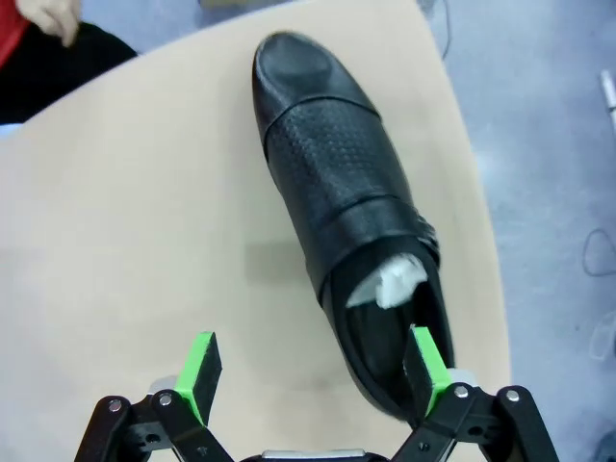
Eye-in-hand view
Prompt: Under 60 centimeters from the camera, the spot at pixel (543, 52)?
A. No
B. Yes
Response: A

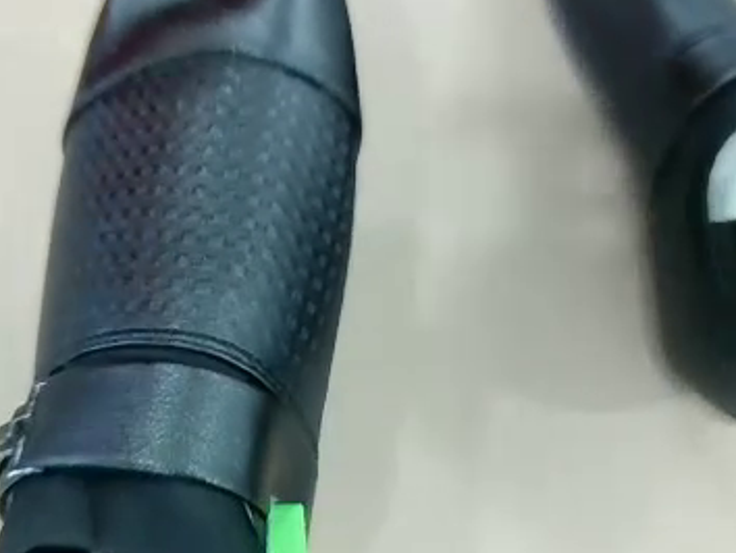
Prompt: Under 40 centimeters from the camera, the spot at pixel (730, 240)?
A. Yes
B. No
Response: A

